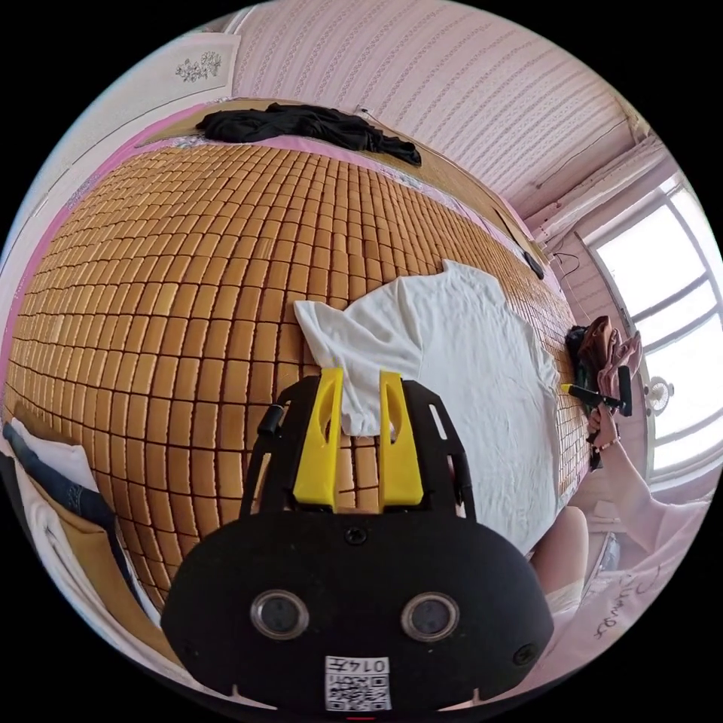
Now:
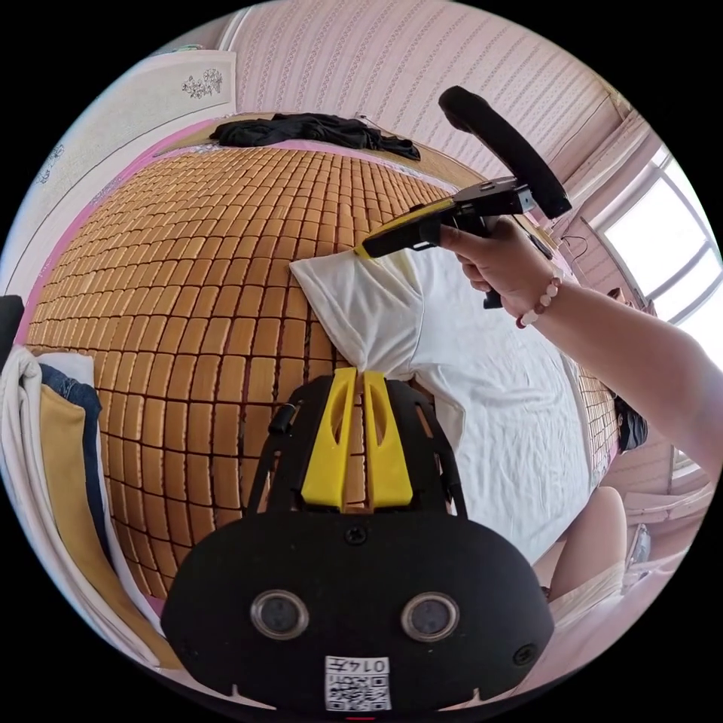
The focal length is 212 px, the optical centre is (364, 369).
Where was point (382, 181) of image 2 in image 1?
[381, 198]
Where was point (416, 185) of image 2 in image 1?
[417, 200]
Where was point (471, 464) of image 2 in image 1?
hidden
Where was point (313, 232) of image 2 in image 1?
[303, 280]
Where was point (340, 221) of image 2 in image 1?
[334, 258]
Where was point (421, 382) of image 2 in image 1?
hidden
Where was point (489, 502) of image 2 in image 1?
hidden
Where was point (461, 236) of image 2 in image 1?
moved
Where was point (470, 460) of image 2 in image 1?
hidden
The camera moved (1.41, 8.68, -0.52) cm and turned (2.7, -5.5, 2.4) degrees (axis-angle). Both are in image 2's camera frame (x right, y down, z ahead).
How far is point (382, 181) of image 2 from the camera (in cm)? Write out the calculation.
In image 1: (381, 198)
Lens distortion: too large to triangulate
Depth ≈ 35.9 cm
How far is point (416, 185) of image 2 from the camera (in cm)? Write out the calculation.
In image 1: (417, 200)
Lens distortion: too large to triangulate
Depth ≈ 42.7 cm
